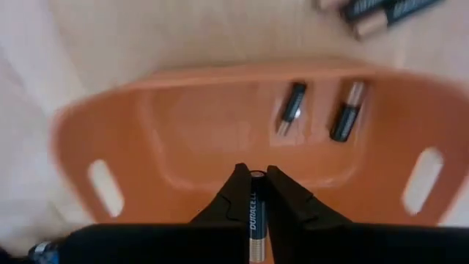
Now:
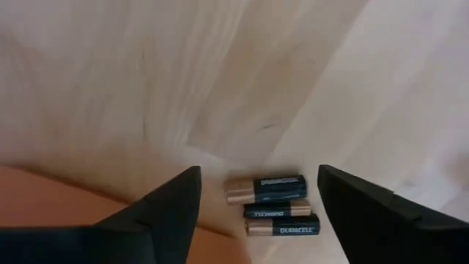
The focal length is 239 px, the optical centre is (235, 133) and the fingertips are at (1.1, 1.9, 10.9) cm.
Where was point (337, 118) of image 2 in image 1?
out of view
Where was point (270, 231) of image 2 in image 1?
[384, 22]
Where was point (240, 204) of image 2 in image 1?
[335, 8]
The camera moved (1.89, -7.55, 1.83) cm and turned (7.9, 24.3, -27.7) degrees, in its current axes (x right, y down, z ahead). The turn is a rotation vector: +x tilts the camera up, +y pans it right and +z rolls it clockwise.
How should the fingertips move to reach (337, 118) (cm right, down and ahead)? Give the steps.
Same point in image 1: out of view, so can't triangulate
Estimated depth ≈ 13.1 cm
Right of the camera = (x - centre x) × depth / focal length = (337 - 235) × 13.1 / 239 = 5.6 cm
Down from the camera = (y - centre y) × depth / focal length = (118 - 133) × 13.1 / 239 = -0.8 cm
Offset = (right, down, depth) - fingertips = (5.6, -0.8, 13.1) - (1.1, 1.9, 10.9) = (4.5, -2.7, 2.2) cm
Between the fingers? no
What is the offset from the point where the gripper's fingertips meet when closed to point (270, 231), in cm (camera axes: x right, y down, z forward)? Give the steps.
Same point in image 1: (384, 22)
Lens distortion: small
With the camera's turn undone = (384, 22) rotated by (-7.9, -24.3, 27.7) degrees = (287, 117)
Parallax in y = 117 - 231 = -114 px
Pixels from centre = 117 - 133 = -16 px
Depth = (focal length × move down - pixels from centre × move ahead) / parallax = (239 × (-7.55) - (-16) × 1.83) / (-114) = (-1804.45 - (-29.28)) / (-114) = -1775.17 / (-114) = 15.6 cm
Right of the camera = (x - centre x) × depth / focal length = (270 - 235) × 15.6 / 239 = 2.3 cm
Down from the camera = (y - centre y) × depth / focal length = (231 - 133) × 15.6 / 239 = 6.4 cm
Offset = (right, down, depth) - fingertips = (2.3, 6.4, 15.6) - (1.1, 1.9, 10.9) = (1.2, 4.5, 4.7) cm
Between the fingers? no
